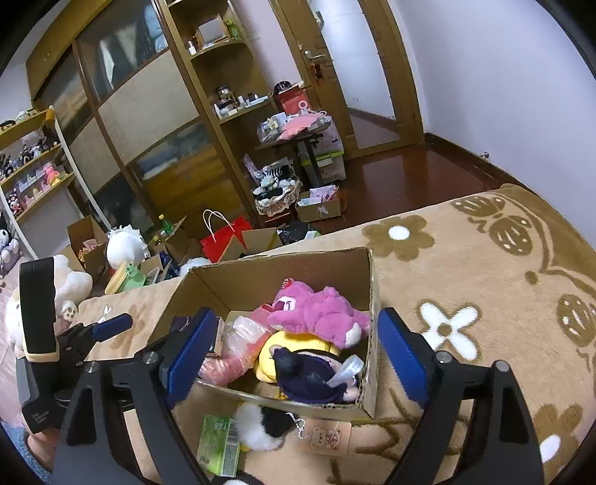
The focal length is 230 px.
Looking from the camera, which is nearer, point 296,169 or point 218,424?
point 218,424

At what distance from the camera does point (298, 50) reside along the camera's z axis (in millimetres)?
1224

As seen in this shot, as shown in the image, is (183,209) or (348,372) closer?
(348,372)

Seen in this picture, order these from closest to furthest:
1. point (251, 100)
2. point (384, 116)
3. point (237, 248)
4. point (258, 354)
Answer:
point (258, 354), point (237, 248), point (251, 100), point (384, 116)

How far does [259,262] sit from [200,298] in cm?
12.1

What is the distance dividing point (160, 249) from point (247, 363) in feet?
3.444

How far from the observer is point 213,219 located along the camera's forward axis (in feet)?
4.861

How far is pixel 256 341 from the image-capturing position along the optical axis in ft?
0.841

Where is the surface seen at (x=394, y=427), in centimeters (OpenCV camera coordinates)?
(9.4, 17.3, 15.6)

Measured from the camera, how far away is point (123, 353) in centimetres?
35.7

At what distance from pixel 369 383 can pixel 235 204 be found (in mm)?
1411

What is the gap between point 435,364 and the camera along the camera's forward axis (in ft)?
0.208

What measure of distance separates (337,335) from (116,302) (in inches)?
26.56

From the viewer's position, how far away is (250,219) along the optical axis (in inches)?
55.39

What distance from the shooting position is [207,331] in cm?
9.5

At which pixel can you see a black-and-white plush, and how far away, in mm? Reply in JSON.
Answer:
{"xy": [265, 427], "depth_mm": 173}

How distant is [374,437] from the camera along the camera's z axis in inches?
6.18

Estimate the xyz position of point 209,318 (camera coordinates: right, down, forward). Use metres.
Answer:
(-0.041, 0.033, 0.099)
